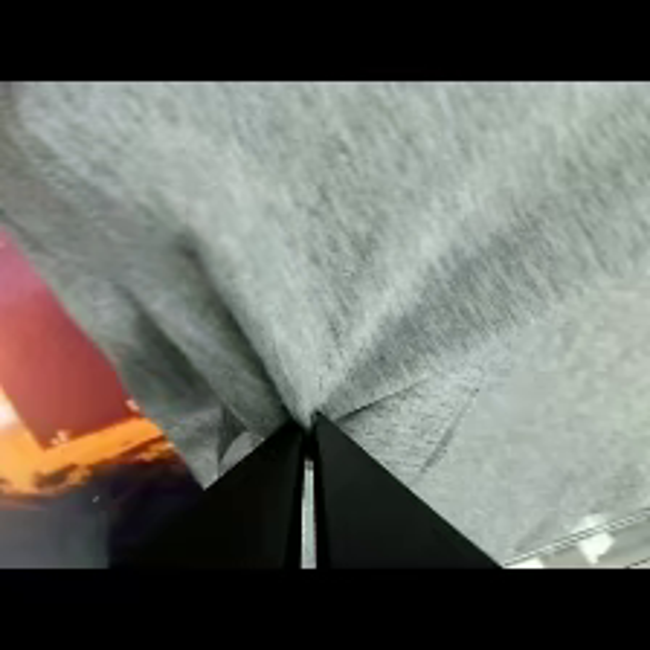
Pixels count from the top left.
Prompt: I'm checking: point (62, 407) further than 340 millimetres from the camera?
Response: no

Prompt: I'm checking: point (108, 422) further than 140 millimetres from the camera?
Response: yes

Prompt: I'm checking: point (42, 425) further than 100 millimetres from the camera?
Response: yes

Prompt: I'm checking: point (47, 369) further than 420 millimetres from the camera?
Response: no

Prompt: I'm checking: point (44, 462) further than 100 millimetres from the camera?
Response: yes

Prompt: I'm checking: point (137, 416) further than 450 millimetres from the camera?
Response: no

